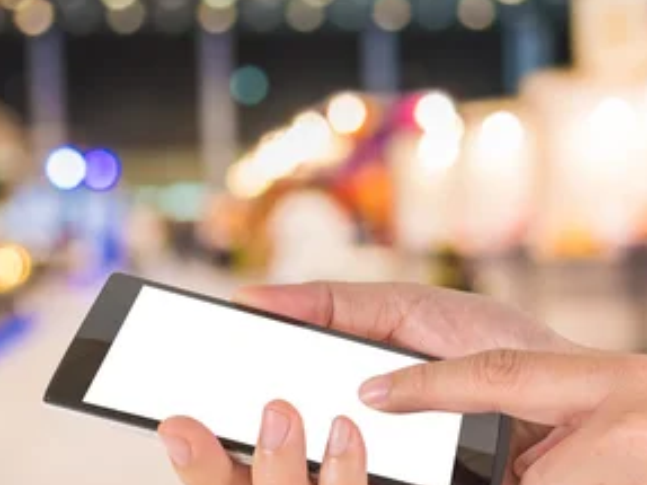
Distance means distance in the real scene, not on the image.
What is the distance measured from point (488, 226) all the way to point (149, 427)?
10358mm

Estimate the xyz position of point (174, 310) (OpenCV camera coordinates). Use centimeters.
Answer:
(-15, 7, 124)

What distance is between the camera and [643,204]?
8737mm

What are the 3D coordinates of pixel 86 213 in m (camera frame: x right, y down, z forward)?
(-4.60, -0.57, 23.35)

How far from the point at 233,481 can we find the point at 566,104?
8249mm

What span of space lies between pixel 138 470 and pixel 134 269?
16357mm

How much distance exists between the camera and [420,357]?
3.98ft

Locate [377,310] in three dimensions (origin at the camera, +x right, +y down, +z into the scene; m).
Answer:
(0.06, 0.08, 1.38)

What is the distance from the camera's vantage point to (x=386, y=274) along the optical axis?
29.4 feet

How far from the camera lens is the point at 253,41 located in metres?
21.2

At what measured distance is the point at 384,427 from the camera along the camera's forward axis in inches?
44.0

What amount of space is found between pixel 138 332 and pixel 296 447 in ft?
0.73

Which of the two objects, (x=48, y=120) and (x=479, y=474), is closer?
(x=479, y=474)

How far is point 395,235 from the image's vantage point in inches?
548

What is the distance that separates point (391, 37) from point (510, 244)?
1205 centimetres

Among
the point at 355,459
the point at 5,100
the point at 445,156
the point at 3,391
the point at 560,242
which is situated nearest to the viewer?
the point at 355,459

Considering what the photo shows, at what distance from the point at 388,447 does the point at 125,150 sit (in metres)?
21.0

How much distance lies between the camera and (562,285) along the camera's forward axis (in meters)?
7.77

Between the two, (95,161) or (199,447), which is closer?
(199,447)

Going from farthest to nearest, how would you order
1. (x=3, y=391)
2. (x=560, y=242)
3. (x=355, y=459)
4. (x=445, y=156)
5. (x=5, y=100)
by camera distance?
(x=5, y=100), (x=445, y=156), (x=560, y=242), (x=3, y=391), (x=355, y=459)

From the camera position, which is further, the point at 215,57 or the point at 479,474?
the point at 215,57

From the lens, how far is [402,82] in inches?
839

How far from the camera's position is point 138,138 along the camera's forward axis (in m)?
21.7
